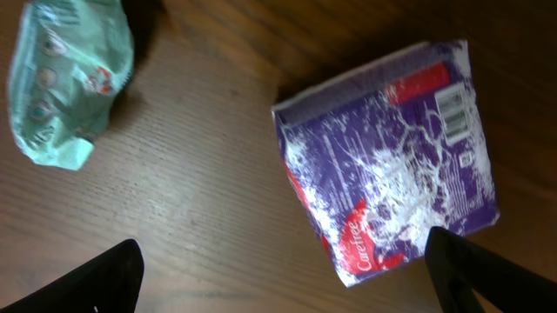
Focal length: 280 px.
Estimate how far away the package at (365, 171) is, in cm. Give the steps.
True size ≈ 11.8 cm
Edges: (300, 199), (480, 123)
Size in pixels = √((480 - 300)² + (199 - 123)²) = 195 px
Depth = focal length · true size / size in pixels = 280 · 11.8 / 195 = 16.9 cm
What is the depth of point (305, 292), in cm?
26.0
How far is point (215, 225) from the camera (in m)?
0.230
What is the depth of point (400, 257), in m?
0.189
